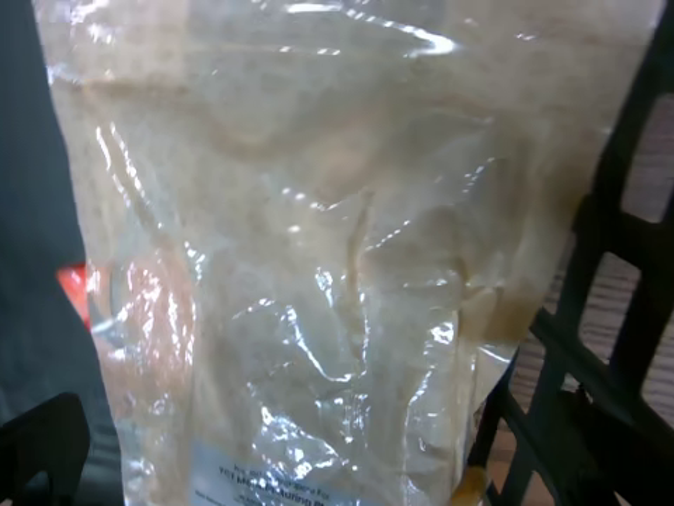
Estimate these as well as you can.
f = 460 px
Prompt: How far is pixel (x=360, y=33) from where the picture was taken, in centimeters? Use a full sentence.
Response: The distance between the lens and pixel (x=360, y=33) is 12.5 cm.

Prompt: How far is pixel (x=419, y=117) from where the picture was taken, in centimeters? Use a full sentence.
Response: The picture puts pixel (x=419, y=117) at a depth of 13.0 cm.

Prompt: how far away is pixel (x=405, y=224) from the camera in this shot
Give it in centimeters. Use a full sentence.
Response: Relative to the camera, pixel (x=405, y=224) sits at a depth of 13.7 cm.

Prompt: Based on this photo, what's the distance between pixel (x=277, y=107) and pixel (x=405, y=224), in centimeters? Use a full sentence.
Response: Taking depth into account, pixel (x=277, y=107) and pixel (x=405, y=224) are 5.1 cm apart.

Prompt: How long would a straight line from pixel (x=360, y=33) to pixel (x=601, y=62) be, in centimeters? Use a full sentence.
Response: The estimated distance from pixel (x=601, y=62) to pixel (x=360, y=33) is 6.1 cm.

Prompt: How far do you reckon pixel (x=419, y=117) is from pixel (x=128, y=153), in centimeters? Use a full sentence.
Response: The Euclidean distance from pixel (x=419, y=117) to pixel (x=128, y=153) measures 9.4 cm.

